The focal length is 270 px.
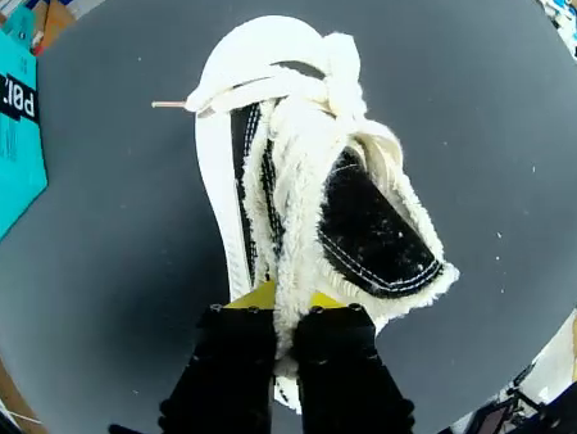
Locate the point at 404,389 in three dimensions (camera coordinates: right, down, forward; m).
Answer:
(0.113, 0.176, 0.212)

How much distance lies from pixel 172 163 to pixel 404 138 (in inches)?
7.95

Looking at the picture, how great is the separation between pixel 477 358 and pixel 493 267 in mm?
104

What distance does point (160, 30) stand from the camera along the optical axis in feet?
0.707

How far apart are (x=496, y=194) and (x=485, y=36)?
0.202 m

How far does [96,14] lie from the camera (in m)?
0.217

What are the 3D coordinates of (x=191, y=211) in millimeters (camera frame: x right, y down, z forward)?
(-80, -4, 215)

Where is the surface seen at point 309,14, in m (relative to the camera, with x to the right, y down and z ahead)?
(0.022, -0.198, 0.214)

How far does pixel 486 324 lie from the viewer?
0.210m

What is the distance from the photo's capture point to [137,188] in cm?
21.5

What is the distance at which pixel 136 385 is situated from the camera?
216 millimetres

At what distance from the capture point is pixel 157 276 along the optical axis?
0.705 feet

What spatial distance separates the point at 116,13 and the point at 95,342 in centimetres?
39.2

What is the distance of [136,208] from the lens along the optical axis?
21.5 cm

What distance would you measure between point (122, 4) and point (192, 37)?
0.149 meters

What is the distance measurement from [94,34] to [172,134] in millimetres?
211

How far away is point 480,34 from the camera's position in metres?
0.212

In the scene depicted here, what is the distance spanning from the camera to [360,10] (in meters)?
0.213
